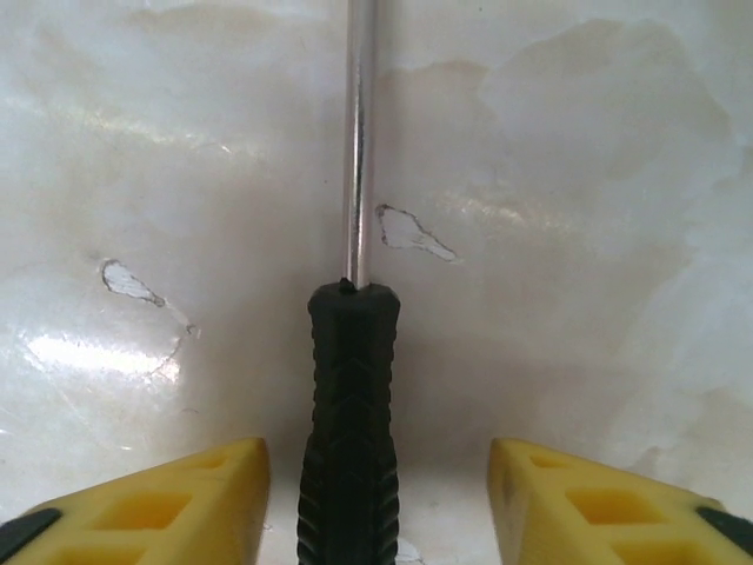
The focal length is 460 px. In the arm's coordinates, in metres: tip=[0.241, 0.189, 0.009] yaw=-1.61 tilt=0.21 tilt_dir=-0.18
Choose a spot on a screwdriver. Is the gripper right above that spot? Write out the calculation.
Screwdriver: at (348, 506)
Where the gripper would land: (379, 462)
Error right in the picture ≈ -0.006 m
Error up in the picture ≈ 0.001 m
Picture right, in the arm's axes = (cos(yaw), sin(yaw)) = (cos(-1.61), sin(-1.61)) = (-0.039, -0.999)
Picture up, in the arm's axes = (-sin(yaw), cos(yaw)) = (0.999, -0.039)
Move = error right × picture right + error up × picture up = -0.006 × (-0.039, -0.999) + 0.001 × (0.999, -0.039) = (0.001, 0.006) m
Target = tip + move = (0.241, 0.189) + (0.001, 0.006) = (0.242, 0.195) m
Length of the move = √(0.001² + 0.006²) = 0.006 m
Lined up (within 0.02 m)? 0.006 < 0.02, so yes
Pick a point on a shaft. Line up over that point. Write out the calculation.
Shaft: at (357, 185)
Where the gripper would land: (379, 462)
Error right in the picture ≈ -0.004 m
Error up in the picture ≈ 0.055 m
Picture right, in the arm's axes = (cos(yaw), sin(yaw)) = (cos(-1.61), sin(-1.61)) = (-0.039, -0.999)
Picture up, in the arm's axes = (-sin(yaw), cos(yaw)) = (0.999, -0.039)
Move = error right × picture right + error up × picture up = -0.004 × (-0.039, -0.999) + 0.055 × (0.999, -0.039) = (0.055, 0.002) m
Target = tip + move = (0.241, 0.189) + (0.055, 0.002) = (0.296, 0.191) m
Length of the move = √(0.055² + 0.002²) = 0.055 m
Already lined up (within 0.02 m)? 0.055 ≥ 0.02, so no
